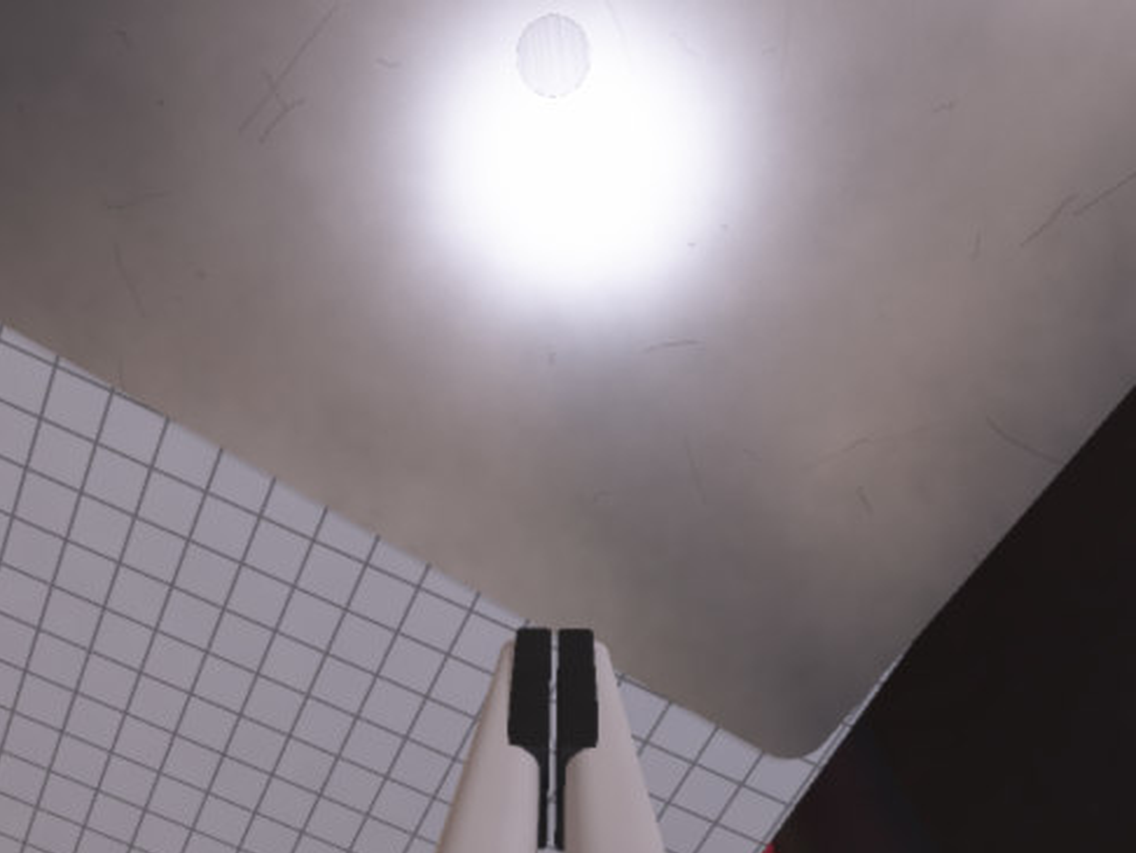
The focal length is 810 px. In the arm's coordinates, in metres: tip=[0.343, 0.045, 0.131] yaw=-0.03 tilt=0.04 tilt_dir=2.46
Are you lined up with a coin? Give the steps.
Coin: at (552, 57)
Spot straight below the gripper: (572, 403)
Offset right in the image ≈ -0.008 m
Offset up in the image ≈ 0.111 m
Image right, in the arm's axes = (cos(yaw), sin(yaw)) = (cos(-0.03), sin(-0.03)) = (1.000, -0.030)
Image up, in the arm's axes = (-sin(yaw), cos(yaw)) = (0.030, 1.000)
Move = offset right * image right + offset up * image up = -0.008 * (1.000, -0.030) + 0.111 * (0.030, 1.000) = (-0.005, 0.111) m
Target = tip + move = (0.343, 0.045) + (-0.005, 0.111) = (0.338, 0.156) m
Length of the move = sqrt((-0.005)^2 + 0.111^2) = 0.111 m
Lined up (within 0.02 m)? 0.111 >= 0.02, so no
